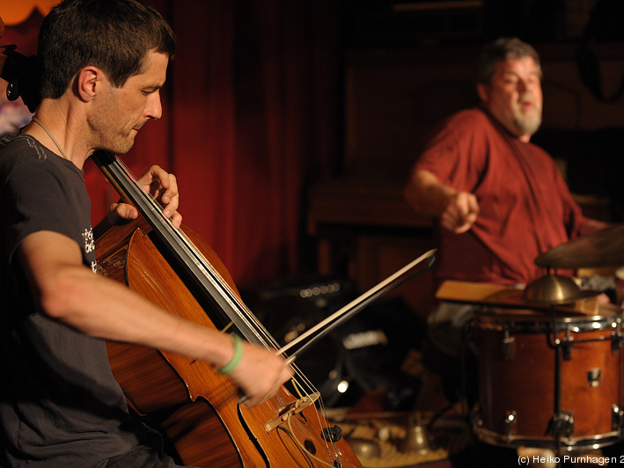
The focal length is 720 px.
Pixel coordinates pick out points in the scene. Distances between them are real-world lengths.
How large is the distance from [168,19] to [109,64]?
7.55 ft

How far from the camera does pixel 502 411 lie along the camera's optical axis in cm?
235

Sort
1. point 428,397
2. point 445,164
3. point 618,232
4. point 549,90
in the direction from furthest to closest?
point 549,90
point 428,397
point 445,164
point 618,232

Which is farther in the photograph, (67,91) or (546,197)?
(546,197)

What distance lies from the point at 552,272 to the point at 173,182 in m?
1.84

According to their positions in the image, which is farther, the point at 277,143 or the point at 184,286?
the point at 277,143

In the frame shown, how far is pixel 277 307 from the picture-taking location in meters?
3.36

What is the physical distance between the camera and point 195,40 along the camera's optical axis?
3.57 meters

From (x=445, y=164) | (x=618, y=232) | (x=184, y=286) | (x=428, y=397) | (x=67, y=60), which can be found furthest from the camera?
(x=428, y=397)

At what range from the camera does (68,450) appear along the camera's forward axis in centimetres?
123

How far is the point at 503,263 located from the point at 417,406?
867 mm

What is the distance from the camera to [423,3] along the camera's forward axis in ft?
14.5

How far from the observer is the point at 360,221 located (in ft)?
13.8

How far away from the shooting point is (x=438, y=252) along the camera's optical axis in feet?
9.47

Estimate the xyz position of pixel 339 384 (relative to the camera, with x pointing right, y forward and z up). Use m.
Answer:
(0.13, 3.35, -0.70)

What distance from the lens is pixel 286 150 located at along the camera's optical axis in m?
4.31

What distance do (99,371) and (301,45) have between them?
338 centimetres

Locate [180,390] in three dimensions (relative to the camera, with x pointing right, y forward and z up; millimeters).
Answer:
(-247, 1353, -294)

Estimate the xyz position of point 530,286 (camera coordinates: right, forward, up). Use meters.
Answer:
(0.68, 2.26, -0.16)

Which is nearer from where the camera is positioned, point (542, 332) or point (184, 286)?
point (184, 286)

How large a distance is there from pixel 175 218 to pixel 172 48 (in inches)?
16.5

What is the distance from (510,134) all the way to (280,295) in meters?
1.25

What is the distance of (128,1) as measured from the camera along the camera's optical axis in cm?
125
